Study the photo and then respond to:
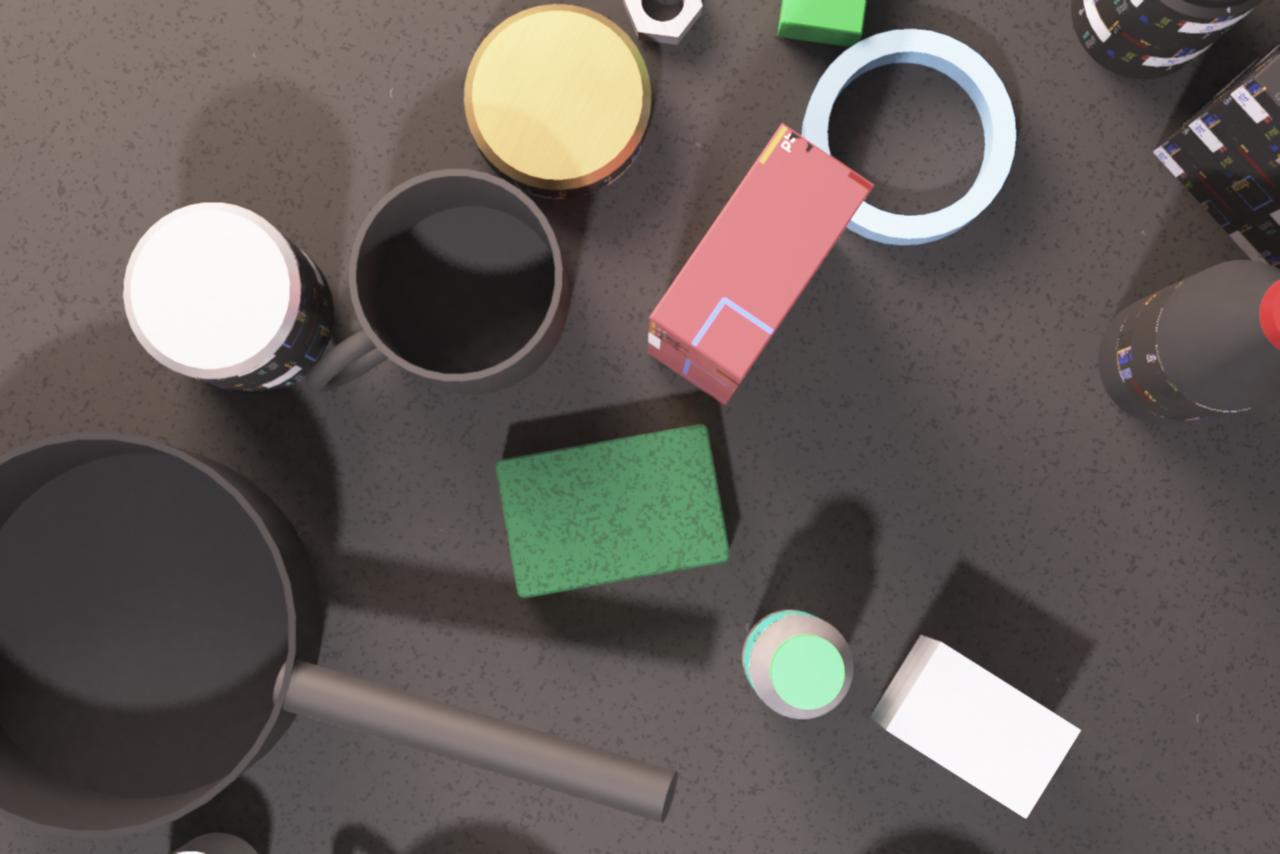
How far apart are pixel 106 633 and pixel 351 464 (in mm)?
136

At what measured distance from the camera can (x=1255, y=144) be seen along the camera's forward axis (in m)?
0.913

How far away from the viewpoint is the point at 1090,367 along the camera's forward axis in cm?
102.6

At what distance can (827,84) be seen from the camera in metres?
1.008

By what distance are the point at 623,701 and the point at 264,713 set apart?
165 millimetres

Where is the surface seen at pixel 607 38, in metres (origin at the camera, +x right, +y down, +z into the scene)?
(-0.015, -0.176, 0.998)

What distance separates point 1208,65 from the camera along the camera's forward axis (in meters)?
1.033

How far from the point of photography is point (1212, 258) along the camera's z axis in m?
1.028

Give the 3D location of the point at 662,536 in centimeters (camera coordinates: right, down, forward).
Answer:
(1.0, 4.9, 98.9)

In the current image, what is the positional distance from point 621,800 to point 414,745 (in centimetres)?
9.1

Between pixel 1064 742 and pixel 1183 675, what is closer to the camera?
pixel 1064 742

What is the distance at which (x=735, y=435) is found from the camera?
3.360 feet

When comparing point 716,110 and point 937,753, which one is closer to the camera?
point 937,753

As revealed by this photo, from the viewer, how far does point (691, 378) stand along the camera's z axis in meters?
1.002

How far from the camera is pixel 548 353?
101.2cm

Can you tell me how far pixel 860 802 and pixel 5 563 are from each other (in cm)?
40.9
